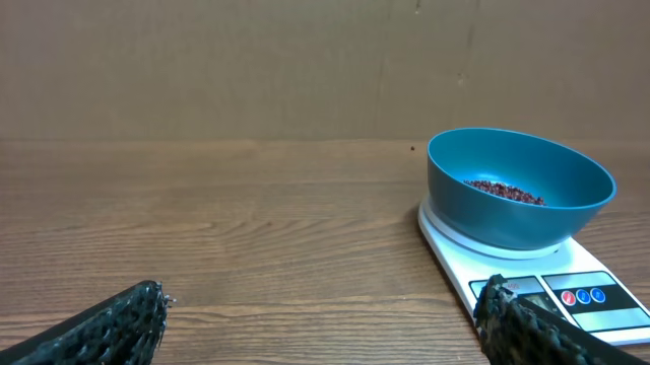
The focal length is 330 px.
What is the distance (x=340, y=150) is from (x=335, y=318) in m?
0.344

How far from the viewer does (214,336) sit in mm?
265

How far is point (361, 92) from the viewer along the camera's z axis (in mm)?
583

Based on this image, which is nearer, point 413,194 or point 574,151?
point 574,151

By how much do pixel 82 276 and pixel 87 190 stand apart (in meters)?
0.177

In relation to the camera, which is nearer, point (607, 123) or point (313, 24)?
point (313, 24)

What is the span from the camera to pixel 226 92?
0.563 m

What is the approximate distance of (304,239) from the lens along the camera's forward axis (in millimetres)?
370

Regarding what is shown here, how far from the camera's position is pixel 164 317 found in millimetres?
97

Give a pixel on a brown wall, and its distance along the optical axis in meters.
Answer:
(306,61), 0.549 meters

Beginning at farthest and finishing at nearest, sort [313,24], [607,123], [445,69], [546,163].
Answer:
1. [607,123]
2. [445,69]
3. [313,24]
4. [546,163]

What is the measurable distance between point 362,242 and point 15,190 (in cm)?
46.6

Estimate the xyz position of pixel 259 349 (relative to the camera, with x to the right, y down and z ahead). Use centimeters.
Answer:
(-5.2, 13.0, 25.7)

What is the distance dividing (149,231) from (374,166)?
1.076 feet

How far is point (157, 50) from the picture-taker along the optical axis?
0.520m

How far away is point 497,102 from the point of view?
2.012 ft

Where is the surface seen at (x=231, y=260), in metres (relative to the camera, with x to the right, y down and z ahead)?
(-0.098, 0.079, 0.338)

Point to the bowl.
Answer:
(518, 193)

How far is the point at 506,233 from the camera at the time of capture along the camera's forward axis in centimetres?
28.6
